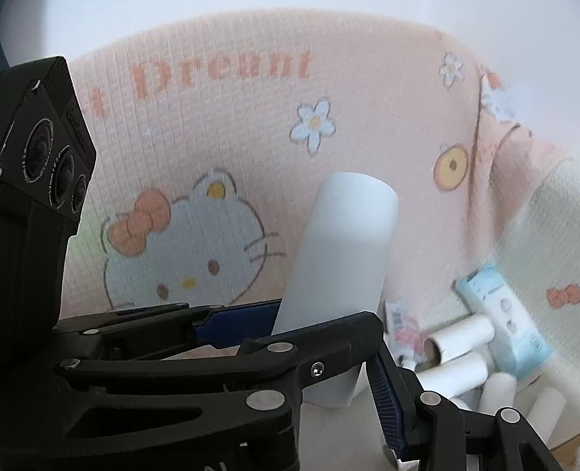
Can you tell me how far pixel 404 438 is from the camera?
0.058 meters

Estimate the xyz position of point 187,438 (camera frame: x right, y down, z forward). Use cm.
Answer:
(-2.0, 3.7, 4.1)

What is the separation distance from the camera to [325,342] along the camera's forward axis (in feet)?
0.286

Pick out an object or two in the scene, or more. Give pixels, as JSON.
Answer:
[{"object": "small pink packet", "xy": [402, 331]}, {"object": "pink cartoon-cat cloth", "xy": [200, 154]}, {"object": "light blue carton", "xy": [506, 323]}]

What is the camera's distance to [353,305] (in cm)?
11.2

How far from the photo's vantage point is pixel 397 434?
6.0 centimetres

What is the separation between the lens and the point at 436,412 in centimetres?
6.1

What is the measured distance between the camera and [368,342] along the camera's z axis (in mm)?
98

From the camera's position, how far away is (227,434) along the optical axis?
0.044 meters

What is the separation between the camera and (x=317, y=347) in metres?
0.084
